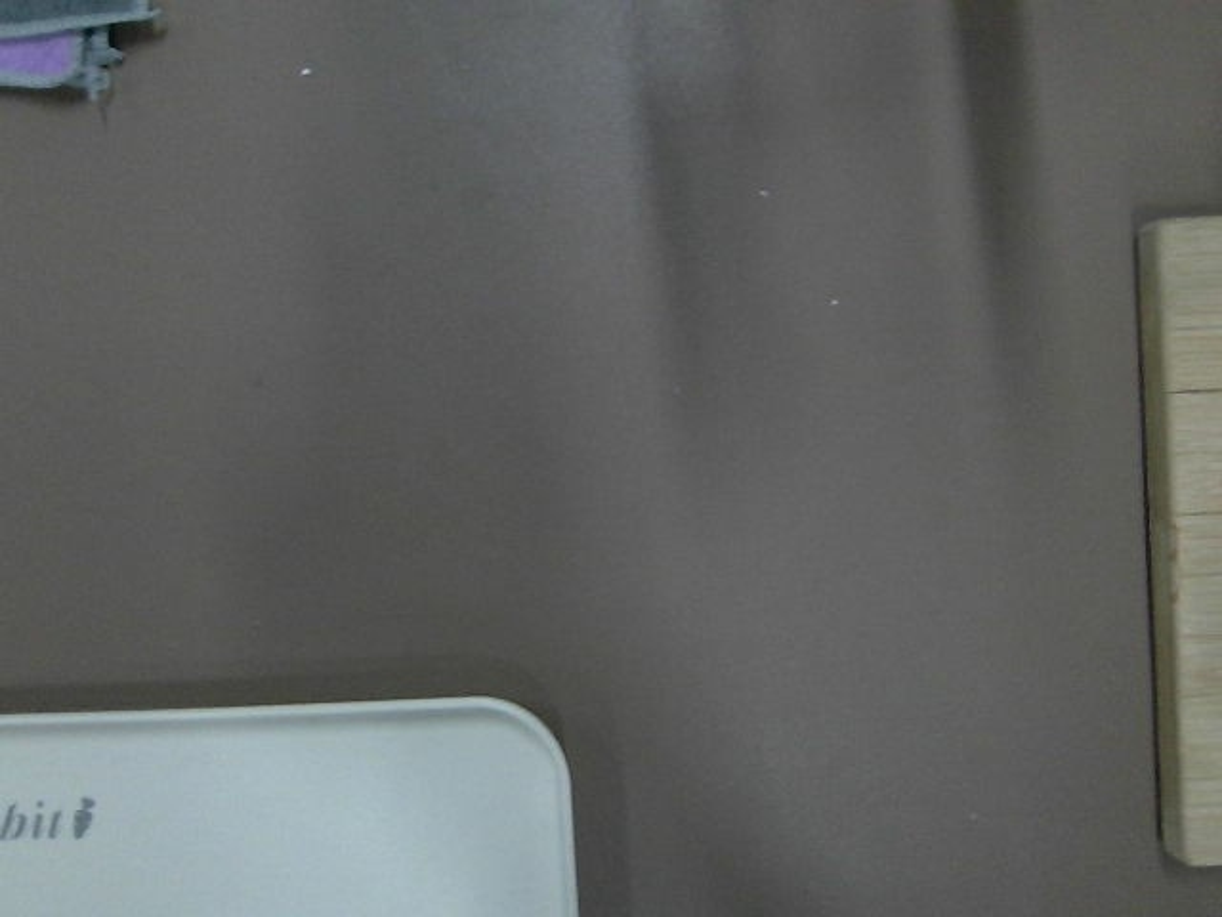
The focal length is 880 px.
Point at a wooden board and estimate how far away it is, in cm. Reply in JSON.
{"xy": [1180, 249], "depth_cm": 32.0}
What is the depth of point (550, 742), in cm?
33.2
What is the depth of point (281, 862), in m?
0.34
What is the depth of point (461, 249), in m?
0.34
